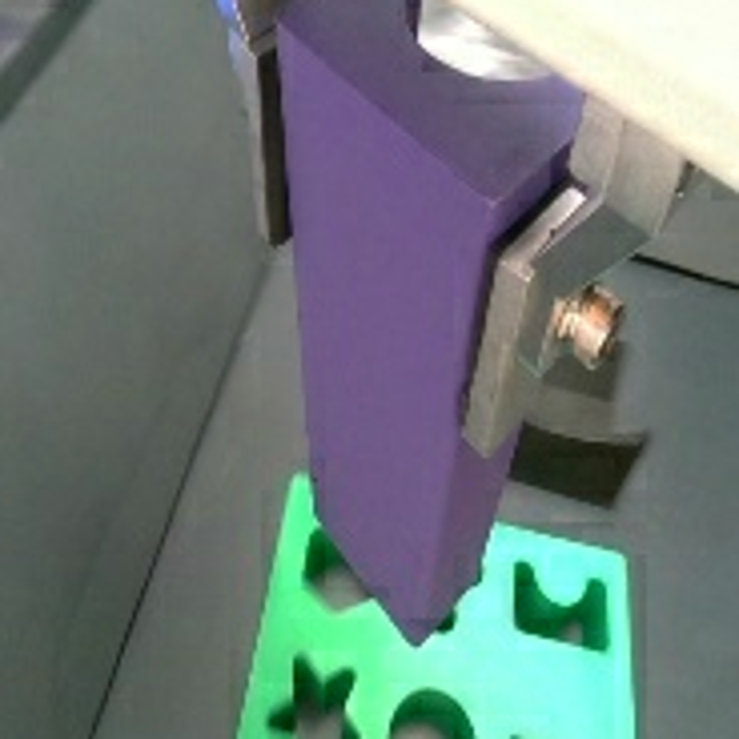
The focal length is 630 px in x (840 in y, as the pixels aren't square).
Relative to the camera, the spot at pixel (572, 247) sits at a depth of 108 millimeters.
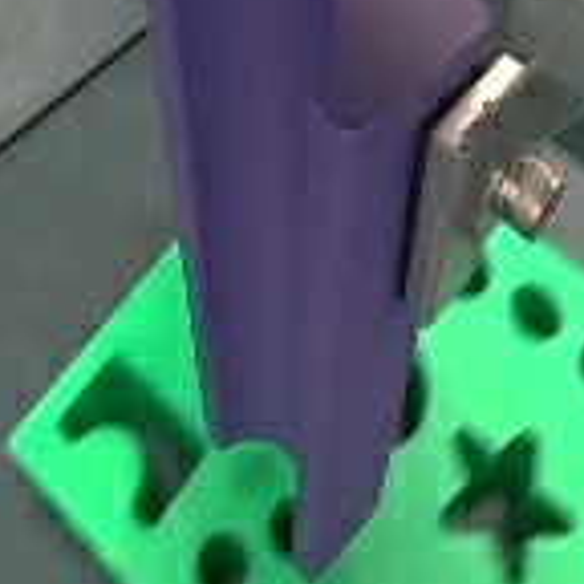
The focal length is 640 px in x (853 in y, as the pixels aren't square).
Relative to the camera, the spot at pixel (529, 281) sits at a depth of 325 millimeters.
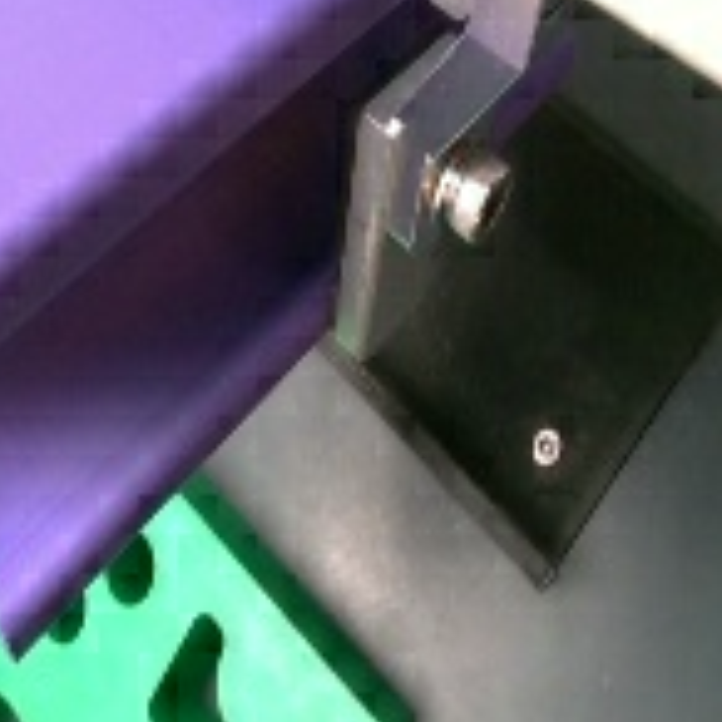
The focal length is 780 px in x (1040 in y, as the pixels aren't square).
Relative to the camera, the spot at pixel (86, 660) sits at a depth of 282 millimeters.
